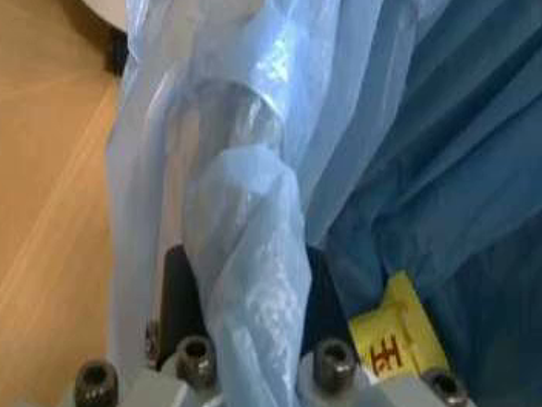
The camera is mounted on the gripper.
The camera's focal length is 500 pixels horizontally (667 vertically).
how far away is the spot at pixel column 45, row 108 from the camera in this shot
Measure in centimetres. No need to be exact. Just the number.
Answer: 60
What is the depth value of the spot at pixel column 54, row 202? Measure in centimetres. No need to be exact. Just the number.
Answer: 55
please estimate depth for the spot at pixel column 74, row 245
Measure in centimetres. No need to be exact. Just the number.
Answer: 53
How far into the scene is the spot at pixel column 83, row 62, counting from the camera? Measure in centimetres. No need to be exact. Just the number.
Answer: 64
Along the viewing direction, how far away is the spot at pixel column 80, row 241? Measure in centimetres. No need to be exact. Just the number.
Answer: 53
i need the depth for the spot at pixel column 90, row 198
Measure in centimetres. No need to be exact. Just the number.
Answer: 56
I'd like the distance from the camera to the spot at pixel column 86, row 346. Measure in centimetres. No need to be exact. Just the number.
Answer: 49
